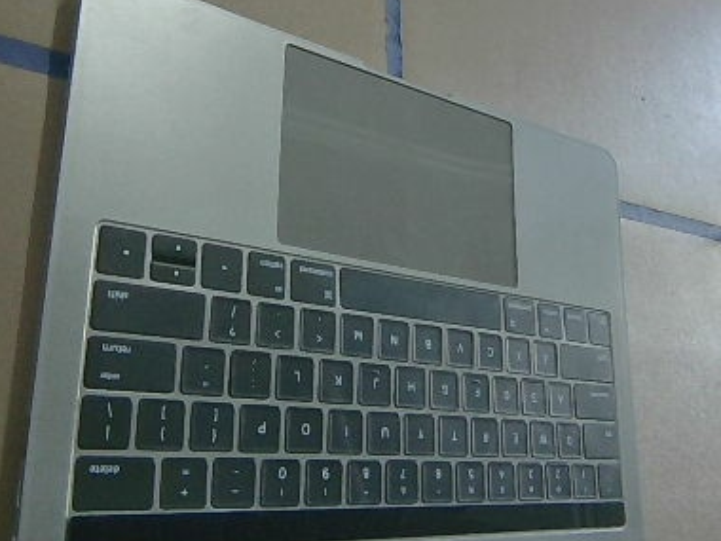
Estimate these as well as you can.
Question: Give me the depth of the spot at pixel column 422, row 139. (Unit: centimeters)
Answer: I'd say 40.1 centimeters.

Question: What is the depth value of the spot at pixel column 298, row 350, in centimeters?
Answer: It's about 34.1 centimeters away.

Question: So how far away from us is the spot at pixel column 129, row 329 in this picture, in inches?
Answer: 11.8 inches or so.

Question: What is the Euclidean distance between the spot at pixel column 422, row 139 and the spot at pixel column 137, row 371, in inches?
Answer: ~6.8 inches

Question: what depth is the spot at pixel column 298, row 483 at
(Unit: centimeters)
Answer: The depth is 33.0 centimeters.

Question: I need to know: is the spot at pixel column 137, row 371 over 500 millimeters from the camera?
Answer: No.

